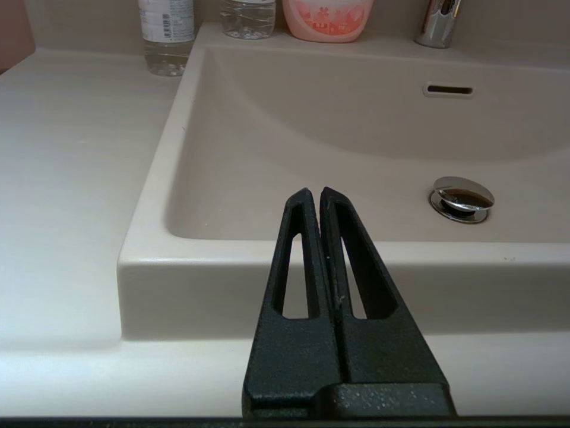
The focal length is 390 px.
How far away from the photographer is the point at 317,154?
18.19 inches

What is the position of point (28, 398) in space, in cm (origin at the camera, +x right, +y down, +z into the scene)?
(-11.2, 8.0, 16.5)

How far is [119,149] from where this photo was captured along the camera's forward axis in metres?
0.331

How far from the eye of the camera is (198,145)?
0.909 ft

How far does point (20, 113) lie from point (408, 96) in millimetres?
413

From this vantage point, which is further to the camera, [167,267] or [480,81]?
[480,81]

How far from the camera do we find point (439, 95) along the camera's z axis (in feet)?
1.531

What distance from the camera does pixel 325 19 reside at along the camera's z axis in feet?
1.476

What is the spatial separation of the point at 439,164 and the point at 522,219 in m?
0.119

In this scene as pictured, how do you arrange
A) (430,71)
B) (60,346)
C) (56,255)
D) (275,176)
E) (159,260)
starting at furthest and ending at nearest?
1. (430,71)
2. (275,176)
3. (56,255)
4. (60,346)
5. (159,260)

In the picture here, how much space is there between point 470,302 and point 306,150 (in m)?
0.302

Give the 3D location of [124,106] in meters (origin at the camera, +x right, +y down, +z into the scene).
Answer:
(-0.164, -0.109, 0.393)

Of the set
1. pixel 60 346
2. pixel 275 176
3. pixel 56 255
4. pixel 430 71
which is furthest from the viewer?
pixel 430 71

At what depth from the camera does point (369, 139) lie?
47.5 cm

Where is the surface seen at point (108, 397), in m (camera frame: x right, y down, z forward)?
(-0.078, 0.081, 0.168)

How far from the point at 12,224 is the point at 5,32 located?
387 millimetres

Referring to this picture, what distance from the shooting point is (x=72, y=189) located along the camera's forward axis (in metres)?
0.285

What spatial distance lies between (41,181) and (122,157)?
0.202 feet

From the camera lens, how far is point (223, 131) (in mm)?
374

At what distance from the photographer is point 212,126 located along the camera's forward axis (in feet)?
1.127

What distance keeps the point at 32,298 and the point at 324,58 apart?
1.200ft

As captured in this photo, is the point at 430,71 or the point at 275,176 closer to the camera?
the point at 275,176

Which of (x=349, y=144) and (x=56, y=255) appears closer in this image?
(x=56, y=255)
